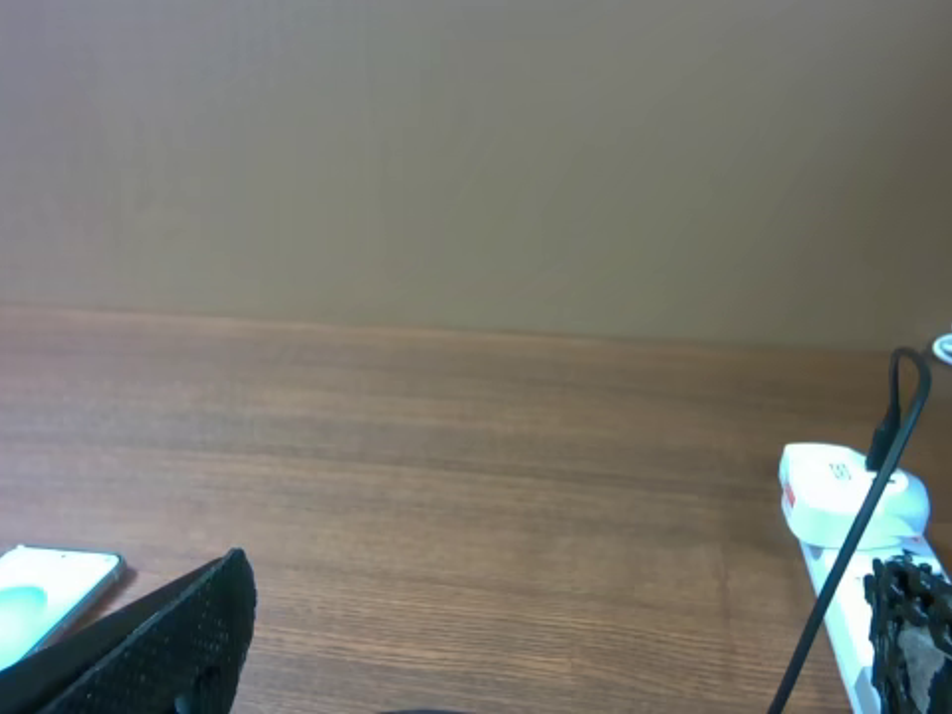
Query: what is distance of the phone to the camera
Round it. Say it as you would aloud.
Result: Thirty-two centimetres
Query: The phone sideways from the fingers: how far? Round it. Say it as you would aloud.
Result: Left by twenty-seven centimetres
